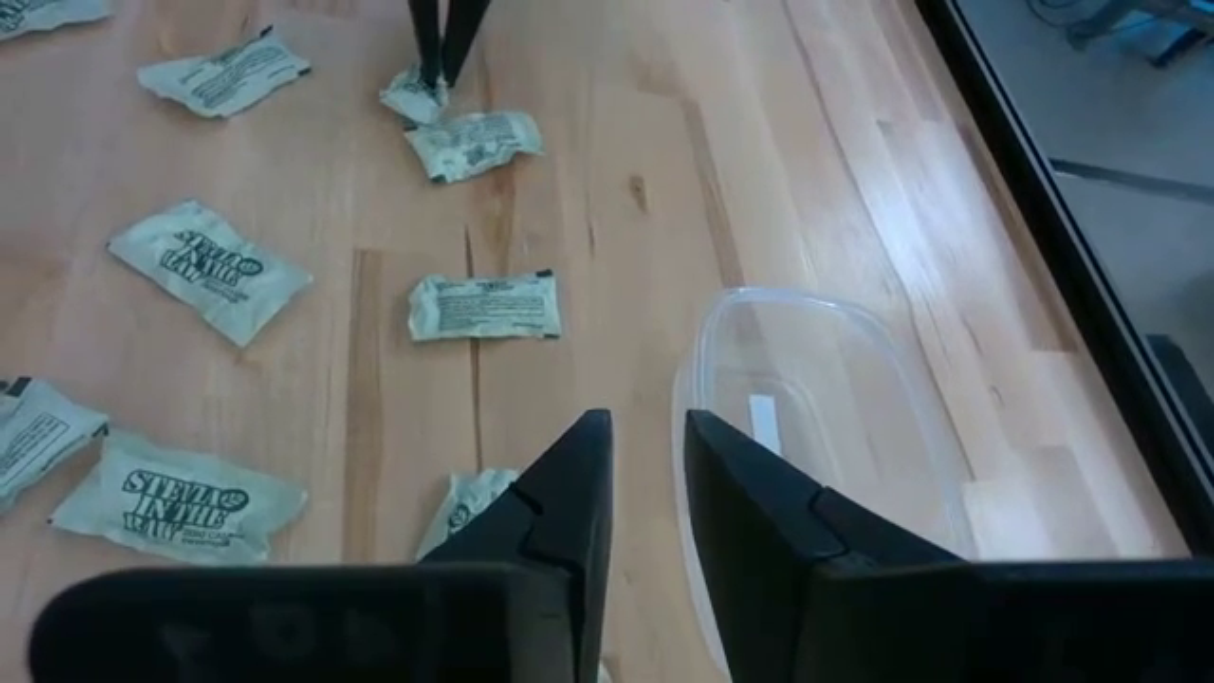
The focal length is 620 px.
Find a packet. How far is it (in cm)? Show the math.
Location: (183, 247)
Opposite edges: (148, 218), (277, 312)
Apparent size = √((277 - 148)² + (312 - 218)²) = 160 px
Real size ≈ 5.8 cm
Distance = focal length · real size / apparent size = 620 · 5.8 / 160 = 22.5 cm
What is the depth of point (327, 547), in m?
0.192
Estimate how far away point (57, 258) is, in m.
0.203
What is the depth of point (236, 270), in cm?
21.7
